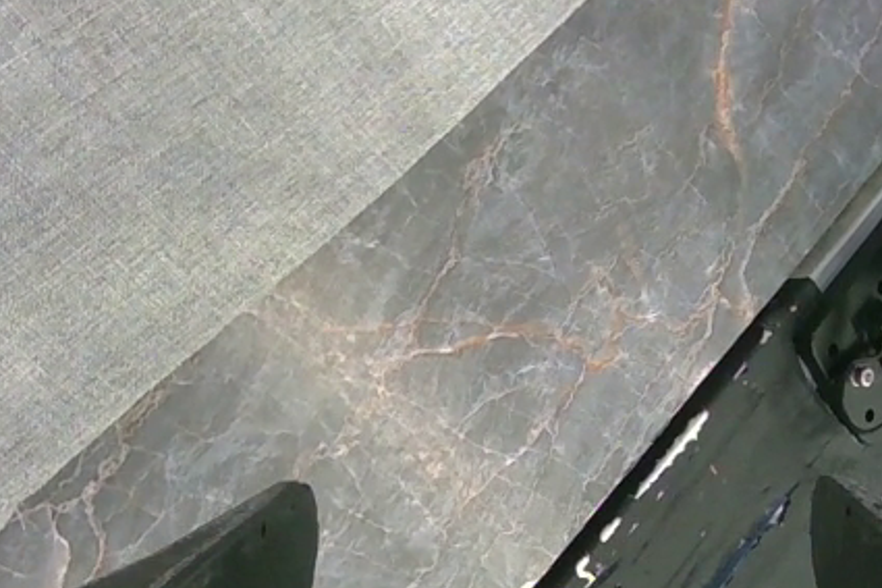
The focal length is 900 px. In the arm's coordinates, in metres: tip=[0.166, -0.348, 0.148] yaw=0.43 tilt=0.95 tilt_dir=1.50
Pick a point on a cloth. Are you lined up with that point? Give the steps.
Cloth: pixel (52, 100)
Where the gripper would land if lowered straight down: (301, 414)
Error right in the image ≈ -0.061 m
Error up in the image ≈ 0.082 m
Image right, in the arm's axes = (cos(yaw), sin(yaw)) = (cos(0.43), sin(0.43)) = (0.909, 0.417)
Image up, in the arm's axes = (-sin(yaw), cos(yaw)) = (-0.417, 0.909)
Move = error right × image right + error up × image up = -0.061 × (0.909, 0.417) + 0.082 × (-0.417, 0.909) = (-0.090, 0.049) m
Target = tip + move = (0.166, -0.348) + (-0.090, 0.049) = (0.076, -0.299) m
Distance to move = √((-0.090)² + 0.049²) = 0.102 m
Lined up (within 0.02 m)? 0.102 ≥ 0.02, so no
